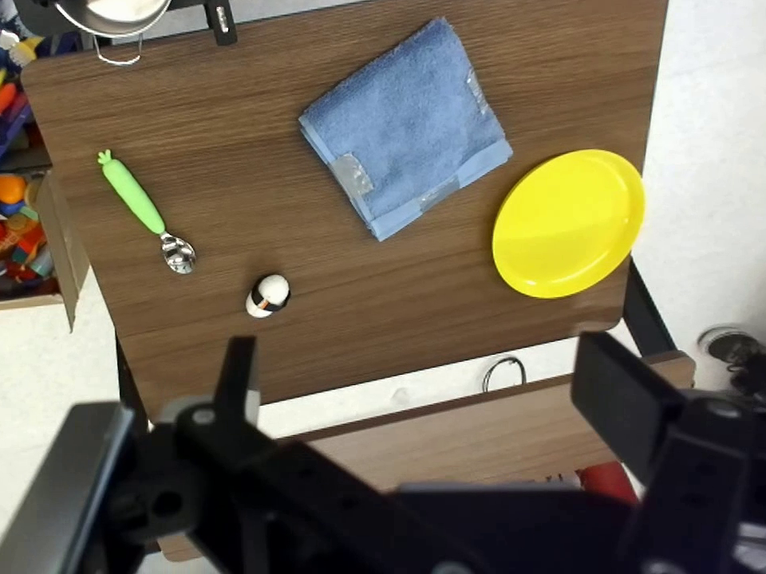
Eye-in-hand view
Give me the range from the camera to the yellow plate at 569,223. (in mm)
It's 670 mm away.

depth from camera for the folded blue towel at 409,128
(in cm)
Close to 56.7 cm.

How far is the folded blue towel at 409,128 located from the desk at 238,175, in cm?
17.7 cm or so.

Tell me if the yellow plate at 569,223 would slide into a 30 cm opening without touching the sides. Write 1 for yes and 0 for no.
1

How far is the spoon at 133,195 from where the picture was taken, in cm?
I'd say 56.1 cm.

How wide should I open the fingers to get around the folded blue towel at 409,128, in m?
Looks like 0.163 m.

